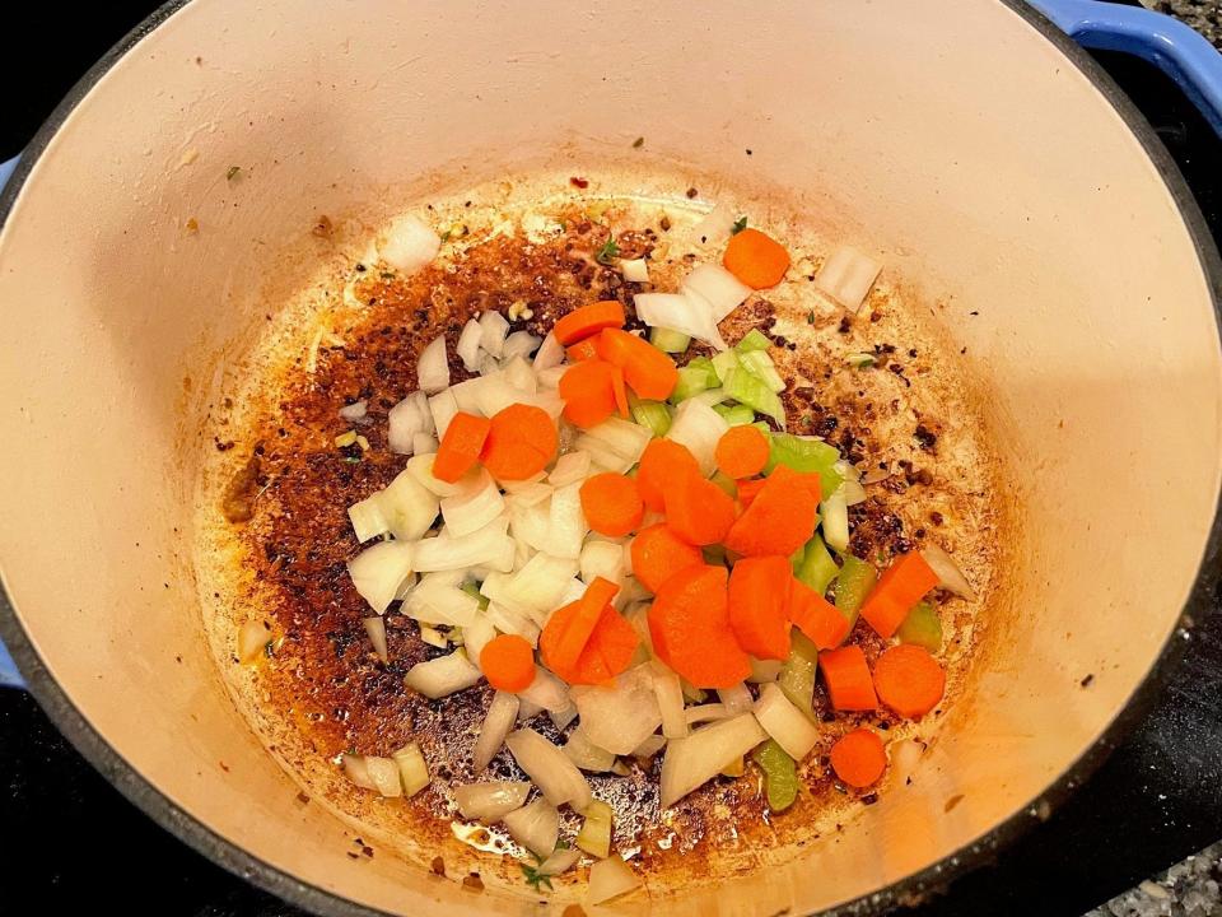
[request] So is the chopped green celery @ (800, 674) further from the camera than 0.7 m, would you say?
[reply] no
[request] Tell which is farther away: point (532, 105) or the orange carrot slice @ (698, 629).
[reply] point (532, 105)
[request] how far between the orange carrot slice @ (698, 629) and the diced white onion @ (705, 755)
Use metres. Leave out the unit.
[reply] 0.033
[request] Give me the direct distance from the chopped green celery @ (800, 674) to point (1189, 377). Use metres. Leave out the unit.
[reply] 0.118
[request] Let me know whether the diced white onion @ (705, 755) is farther from the camera than 0.67 m.
[reply] no
